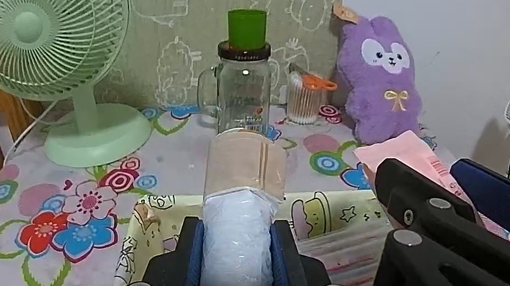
> For the purple plush to have a smaller x coordinate than the green lid, which way must the x-axis increase across the image: left or right?
A. right
B. left
B.
> Sweeping across the picture rightward, which of the purple plush or the green lid gets touched first?
A. the green lid
B. the purple plush
A.
